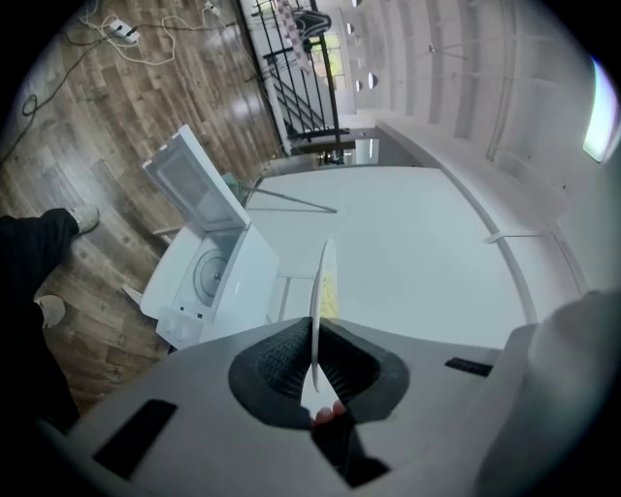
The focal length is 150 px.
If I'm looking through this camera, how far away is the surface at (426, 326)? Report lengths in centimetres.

47.8

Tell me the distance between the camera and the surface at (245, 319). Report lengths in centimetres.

43.2

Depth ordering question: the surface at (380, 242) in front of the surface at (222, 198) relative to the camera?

no

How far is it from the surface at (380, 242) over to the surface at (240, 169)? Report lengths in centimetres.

142.6

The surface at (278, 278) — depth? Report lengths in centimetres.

69.1

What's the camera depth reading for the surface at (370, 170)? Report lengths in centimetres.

126.8

